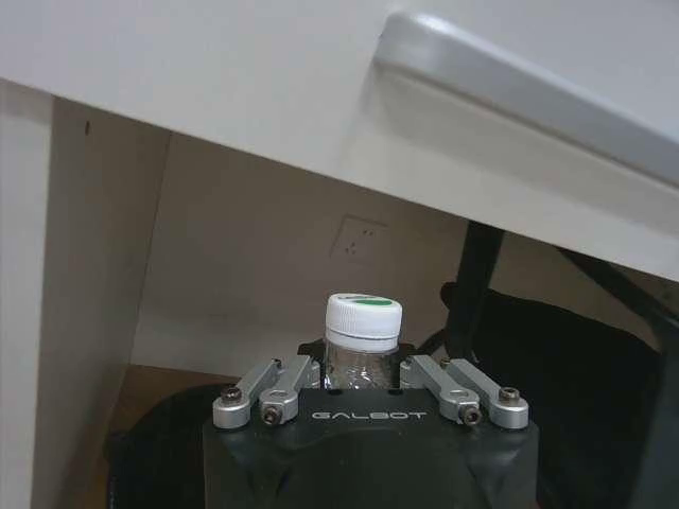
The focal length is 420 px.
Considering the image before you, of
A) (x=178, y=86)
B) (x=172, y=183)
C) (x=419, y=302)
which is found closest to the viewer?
(x=178, y=86)

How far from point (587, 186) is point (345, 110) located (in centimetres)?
15.0

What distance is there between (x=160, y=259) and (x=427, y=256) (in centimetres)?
50.7

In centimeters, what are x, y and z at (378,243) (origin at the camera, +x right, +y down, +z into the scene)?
(8.4, -2.8, 80.8)

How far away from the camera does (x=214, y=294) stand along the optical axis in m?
0.774

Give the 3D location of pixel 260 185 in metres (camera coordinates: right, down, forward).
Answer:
(-0.126, -0.124, 0.706)

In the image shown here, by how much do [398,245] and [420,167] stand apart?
2.034 ft

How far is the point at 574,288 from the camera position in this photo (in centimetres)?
100.7

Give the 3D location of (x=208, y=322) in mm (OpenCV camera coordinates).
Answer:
(-242, 125, 795)

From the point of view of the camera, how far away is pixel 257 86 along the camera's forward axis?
0.563ft

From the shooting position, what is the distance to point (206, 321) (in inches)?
31.23

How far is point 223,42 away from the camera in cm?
16.2

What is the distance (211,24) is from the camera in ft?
0.521

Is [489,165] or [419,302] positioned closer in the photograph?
[489,165]

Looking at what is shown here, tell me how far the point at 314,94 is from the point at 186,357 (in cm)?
73.9

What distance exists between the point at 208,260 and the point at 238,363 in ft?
0.758

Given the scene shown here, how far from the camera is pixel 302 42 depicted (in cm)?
16.9

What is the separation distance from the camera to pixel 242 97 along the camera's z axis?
0.565ft

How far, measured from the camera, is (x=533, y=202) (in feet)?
0.770

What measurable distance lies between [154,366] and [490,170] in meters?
0.766

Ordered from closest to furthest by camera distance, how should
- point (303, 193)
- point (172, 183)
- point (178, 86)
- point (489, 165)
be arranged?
point (178, 86)
point (489, 165)
point (172, 183)
point (303, 193)

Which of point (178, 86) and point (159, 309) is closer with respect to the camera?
point (178, 86)

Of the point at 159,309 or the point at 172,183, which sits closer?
the point at 172,183
